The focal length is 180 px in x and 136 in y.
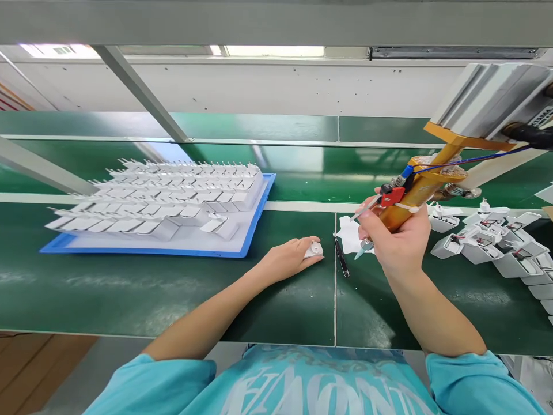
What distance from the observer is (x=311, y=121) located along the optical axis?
90.8 centimetres

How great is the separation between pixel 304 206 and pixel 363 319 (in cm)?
34.5

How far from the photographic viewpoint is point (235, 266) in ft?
1.489

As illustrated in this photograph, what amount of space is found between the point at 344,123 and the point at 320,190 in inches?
23.85

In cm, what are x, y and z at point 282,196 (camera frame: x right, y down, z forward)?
(2.0, -4.7, 58.4)

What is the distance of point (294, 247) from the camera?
0.352 meters

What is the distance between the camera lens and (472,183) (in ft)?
0.343

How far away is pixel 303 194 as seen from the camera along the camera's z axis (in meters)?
0.555

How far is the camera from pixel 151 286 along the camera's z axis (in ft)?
1.494

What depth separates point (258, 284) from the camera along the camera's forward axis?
321 millimetres

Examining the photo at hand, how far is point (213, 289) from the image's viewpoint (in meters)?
0.423

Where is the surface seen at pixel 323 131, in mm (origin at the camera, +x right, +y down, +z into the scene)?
(222, -480, 831)

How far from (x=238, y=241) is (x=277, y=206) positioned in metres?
0.156

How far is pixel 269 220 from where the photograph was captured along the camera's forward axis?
51.5 cm

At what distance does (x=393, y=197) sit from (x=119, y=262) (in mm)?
584

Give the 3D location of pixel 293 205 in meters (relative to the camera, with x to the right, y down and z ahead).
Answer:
(0.048, -0.007, 0.517)
